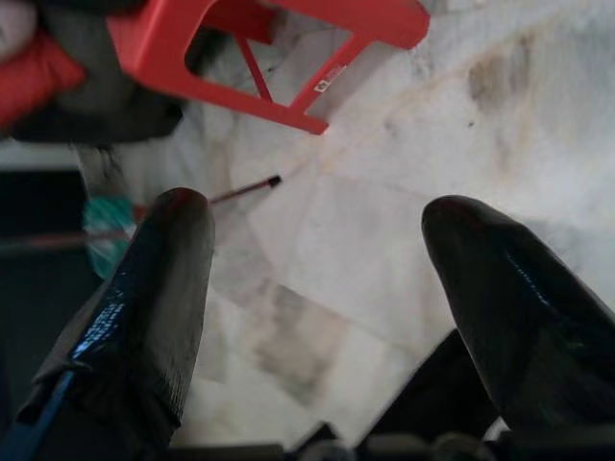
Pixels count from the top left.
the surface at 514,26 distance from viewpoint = 620 millimetres
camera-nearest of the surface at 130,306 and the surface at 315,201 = the surface at 130,306
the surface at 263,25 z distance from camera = 873 millimetres
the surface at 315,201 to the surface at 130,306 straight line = 942 millimetres
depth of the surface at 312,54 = 837 millimetres
